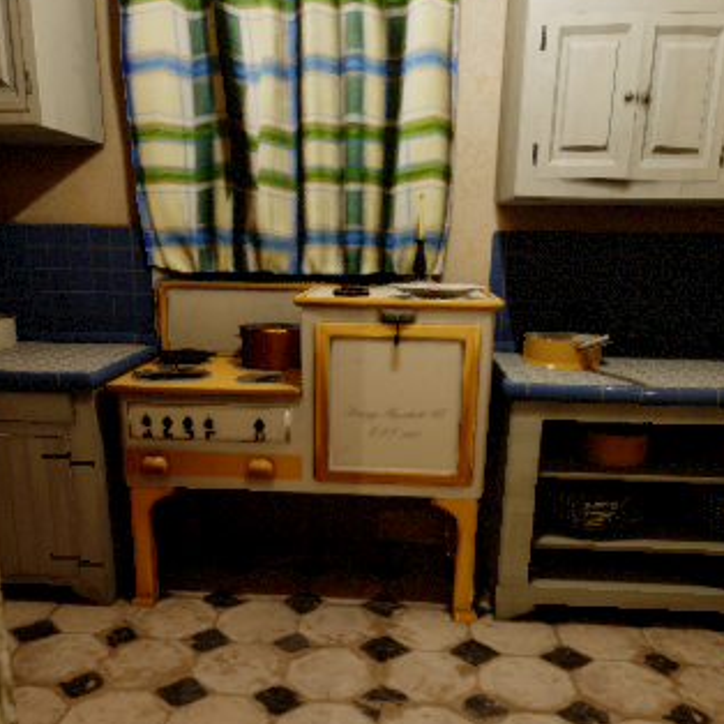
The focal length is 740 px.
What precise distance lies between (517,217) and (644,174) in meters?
0.59

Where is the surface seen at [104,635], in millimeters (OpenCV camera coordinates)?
(-821, 877, 2251)

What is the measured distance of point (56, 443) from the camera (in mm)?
2340

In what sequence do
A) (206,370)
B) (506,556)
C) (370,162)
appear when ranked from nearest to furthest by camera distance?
1. (506,556)
2. (206,370)
3. (370,162)

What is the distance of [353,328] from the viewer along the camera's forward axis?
2.24 m

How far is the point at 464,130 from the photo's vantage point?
9.08 feet

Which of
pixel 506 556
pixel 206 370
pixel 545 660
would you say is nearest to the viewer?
pixel 545 660

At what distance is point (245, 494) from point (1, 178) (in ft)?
5.04

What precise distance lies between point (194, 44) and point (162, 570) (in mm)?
1910

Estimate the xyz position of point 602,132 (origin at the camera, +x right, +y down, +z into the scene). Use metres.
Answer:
(0.70, -0.65, 2.26)

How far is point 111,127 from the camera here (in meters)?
2.83

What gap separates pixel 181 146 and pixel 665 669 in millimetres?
2397

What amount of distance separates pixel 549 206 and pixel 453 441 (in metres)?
1.03

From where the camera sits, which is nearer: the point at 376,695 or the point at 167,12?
the point at 376,695

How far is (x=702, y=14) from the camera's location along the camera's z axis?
222 centimetres

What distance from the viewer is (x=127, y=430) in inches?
92.4

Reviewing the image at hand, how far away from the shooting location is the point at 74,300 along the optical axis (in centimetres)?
291

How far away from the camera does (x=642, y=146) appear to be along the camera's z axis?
227 cm

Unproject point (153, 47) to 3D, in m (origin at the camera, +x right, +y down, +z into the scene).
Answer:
(-0.73, -1.07, 2.69)

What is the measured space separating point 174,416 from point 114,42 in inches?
55.8

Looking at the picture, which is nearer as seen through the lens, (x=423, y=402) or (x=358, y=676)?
(x=358, y=676)

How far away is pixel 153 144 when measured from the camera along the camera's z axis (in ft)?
8.98

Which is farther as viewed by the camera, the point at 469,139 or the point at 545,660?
the point at 469,139
